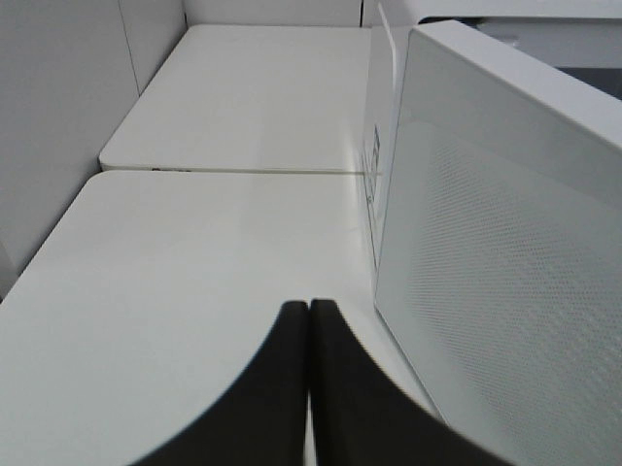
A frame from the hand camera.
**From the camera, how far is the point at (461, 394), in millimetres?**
Somewhere near 305 millimetres.

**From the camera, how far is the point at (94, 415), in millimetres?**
Somewhere near 343 millimetres.

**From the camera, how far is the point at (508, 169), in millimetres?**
Somewhere near 216 millimetres.

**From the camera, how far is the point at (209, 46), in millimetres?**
Somewhere near 920 millimetres.

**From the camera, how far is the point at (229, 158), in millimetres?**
Somewhere near 610 millimetres.

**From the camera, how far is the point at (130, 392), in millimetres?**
Somewhere near 356 millimetres.

